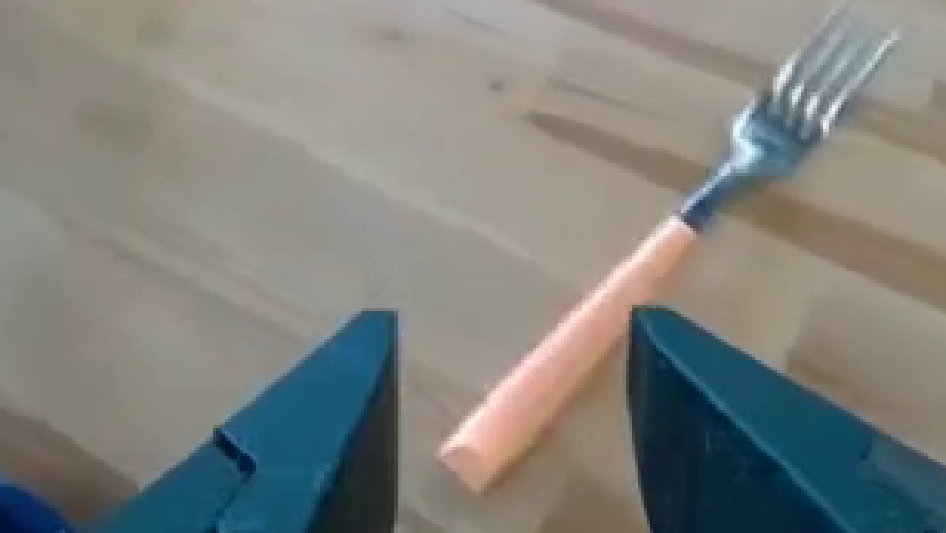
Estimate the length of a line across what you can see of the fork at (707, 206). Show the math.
Physical size ≈ 20.7 cm
Endpoints: (458, 479), (874, 25)
Size in the image = √((874 − 458)² + (479 − 25)²) = 616 px
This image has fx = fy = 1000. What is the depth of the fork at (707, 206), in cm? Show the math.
Distance = focal length × physical size / size in the image = 1000 × 20.7 / 616 = 33.6 cm
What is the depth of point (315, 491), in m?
0.065
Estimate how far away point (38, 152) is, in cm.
41.4
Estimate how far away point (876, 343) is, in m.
0.311
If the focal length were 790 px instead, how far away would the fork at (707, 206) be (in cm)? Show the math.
Distance = focal length × physical size / size in the image = 790 × 20.7 / 616 = 26.5 cm
